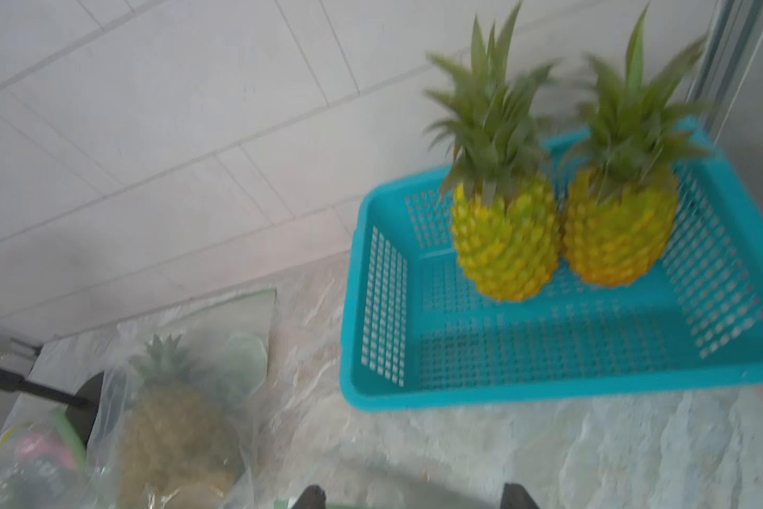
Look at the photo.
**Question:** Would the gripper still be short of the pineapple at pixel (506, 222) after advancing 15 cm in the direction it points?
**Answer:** yes

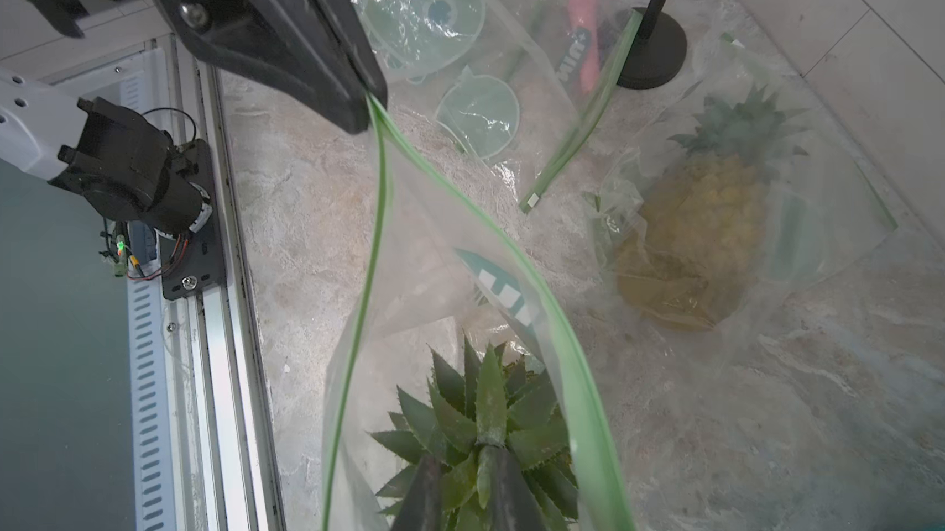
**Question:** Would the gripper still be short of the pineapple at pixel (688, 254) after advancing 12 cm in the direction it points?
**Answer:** yes

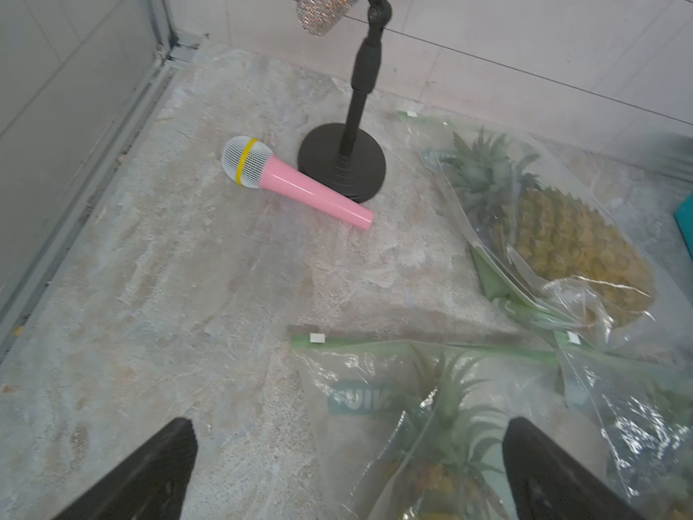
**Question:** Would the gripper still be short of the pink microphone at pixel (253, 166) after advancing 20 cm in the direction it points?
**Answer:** yes

